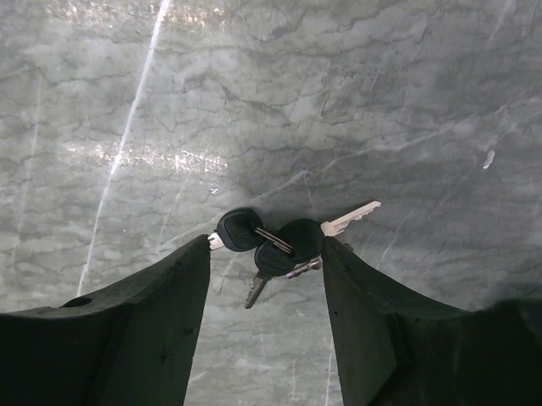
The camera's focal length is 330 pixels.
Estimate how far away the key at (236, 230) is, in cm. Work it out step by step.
Physical size ≈ 2.2 cm
Edge pixels: (236, 209), (236, 251)
Apparent size = 251 - 209 = 42 px
Depth = focal length × physical size / apparent size = 330 × 2.2 / 42 = 17.3 cm
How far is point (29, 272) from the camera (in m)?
0.197
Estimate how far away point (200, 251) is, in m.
0.130
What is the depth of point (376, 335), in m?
0.068
